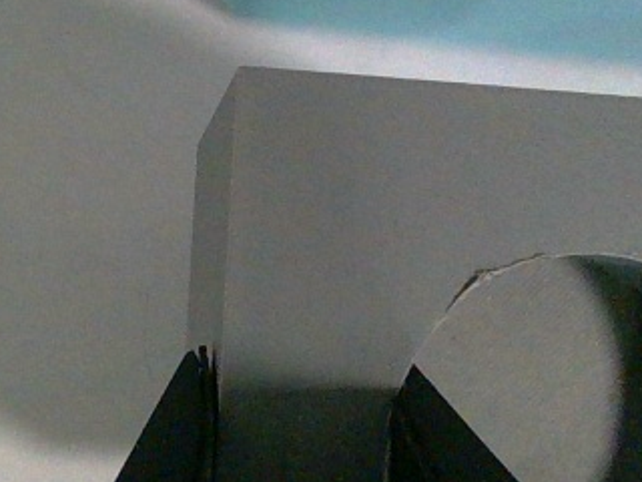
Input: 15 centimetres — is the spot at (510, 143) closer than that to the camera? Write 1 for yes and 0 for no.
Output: 1
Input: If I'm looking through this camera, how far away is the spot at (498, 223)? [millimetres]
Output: 99 millimetres
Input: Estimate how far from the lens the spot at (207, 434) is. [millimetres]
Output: 87 millimetres
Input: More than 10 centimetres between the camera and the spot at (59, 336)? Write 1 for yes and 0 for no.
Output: 1
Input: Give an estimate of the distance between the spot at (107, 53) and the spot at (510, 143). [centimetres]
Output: 14.4 centimetres
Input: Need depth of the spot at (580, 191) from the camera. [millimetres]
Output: 102 millimetres
